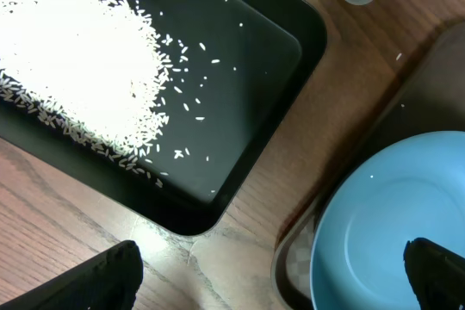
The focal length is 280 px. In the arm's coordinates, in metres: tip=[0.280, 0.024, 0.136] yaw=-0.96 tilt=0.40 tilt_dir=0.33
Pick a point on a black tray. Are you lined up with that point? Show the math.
Black tray: at (272, 47)
Where the gripper would land: (250, 182)
Gap right in the picture ≈ 0.018 m
Gap up in the picture ≈ 0.112 m
Picture right, in the arm's axes = (cos(yaw), sin(yaw)) = (cos(-0.96), sin(-0.96)) = (0.574, -0.819)
Picture up, in the arm's axes = (-sin(yaw), cos(yaw)) = (0.819, 0.574)
Move = gap right × picture right + gap up × picture up = 0.018 × (0.574, -0.819) + 0.112 × (0.819, 0.574) = (0.102, 0.050) m
Target = tip + move = (0.280, 0.024) + (0.102, 0.050) = (0.382, 0.074) m
Length of the move = √(0.102² + 0.050²) = 0.114 m
Lined up (within 0.02 m)? 0.114 ≥ 0.02, so no
